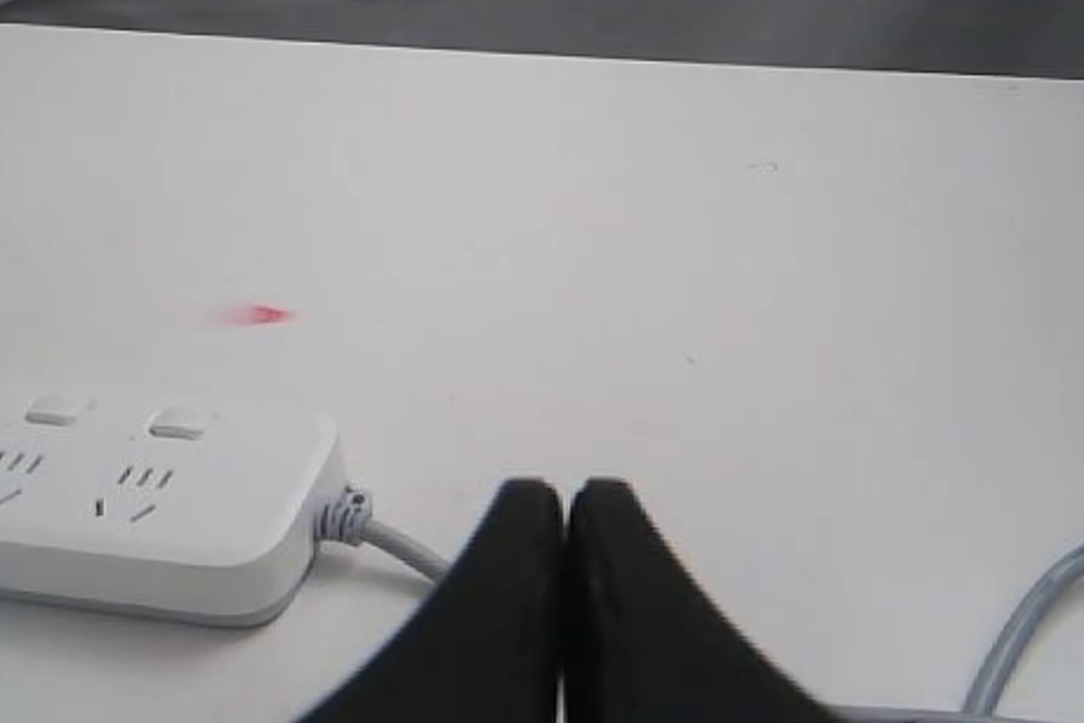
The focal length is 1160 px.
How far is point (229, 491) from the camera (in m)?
0.343
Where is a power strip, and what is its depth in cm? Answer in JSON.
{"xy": [119, 500], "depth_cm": 34.1}
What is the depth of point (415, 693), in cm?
7.5
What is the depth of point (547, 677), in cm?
8.7
